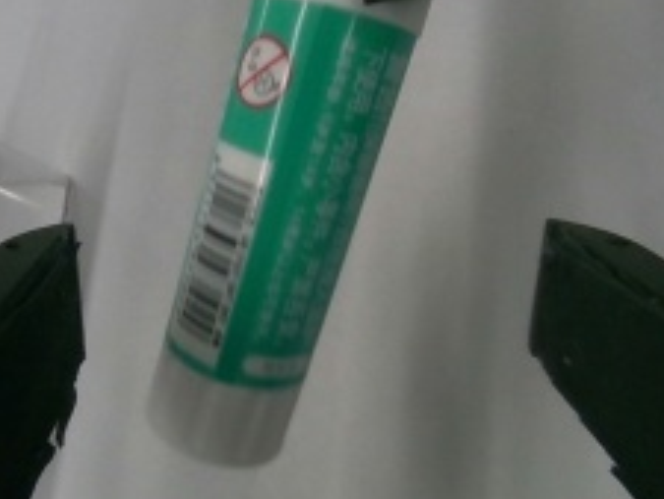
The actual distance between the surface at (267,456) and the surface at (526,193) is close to 3.7 inches.
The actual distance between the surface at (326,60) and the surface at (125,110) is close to 6.3 inches.
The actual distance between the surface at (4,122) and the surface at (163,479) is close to 6.5 inches.
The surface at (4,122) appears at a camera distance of 9.9 inches.
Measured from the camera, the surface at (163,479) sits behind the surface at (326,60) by 3.7 inches.
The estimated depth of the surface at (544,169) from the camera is 6.3 inches.
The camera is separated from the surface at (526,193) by 6.3 inches.
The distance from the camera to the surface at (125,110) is 8.8 inches.
